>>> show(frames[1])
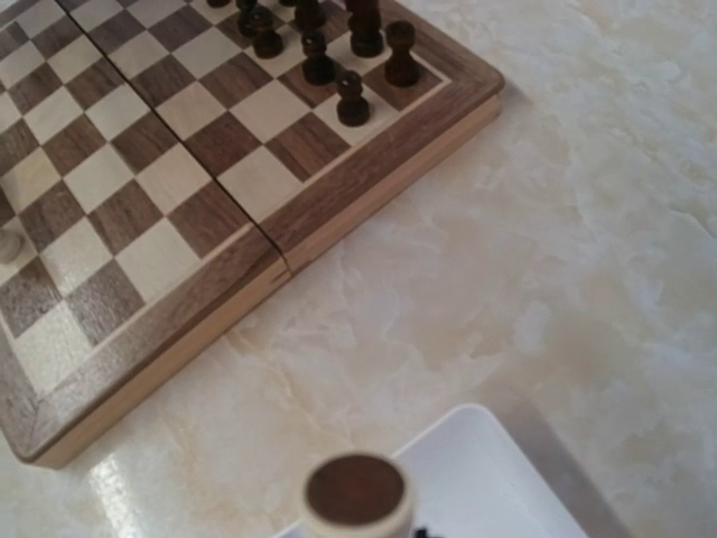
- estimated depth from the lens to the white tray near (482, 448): 22 centimeters
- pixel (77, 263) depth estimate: 25 centimeters
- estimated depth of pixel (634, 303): 25 centimeters
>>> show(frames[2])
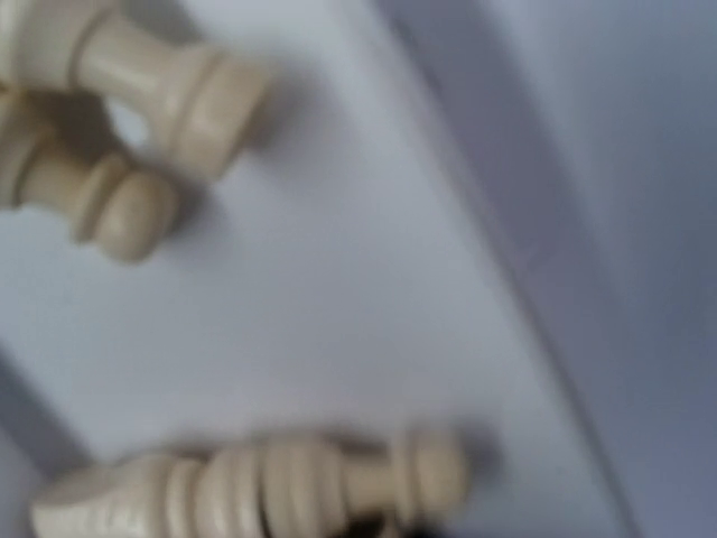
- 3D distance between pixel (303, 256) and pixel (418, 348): 2 centimeters
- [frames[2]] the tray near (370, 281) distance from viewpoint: 7 centimeters
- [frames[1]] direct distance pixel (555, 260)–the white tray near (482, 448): 9 centimeters
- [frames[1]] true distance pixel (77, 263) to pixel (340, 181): 13 centimeters
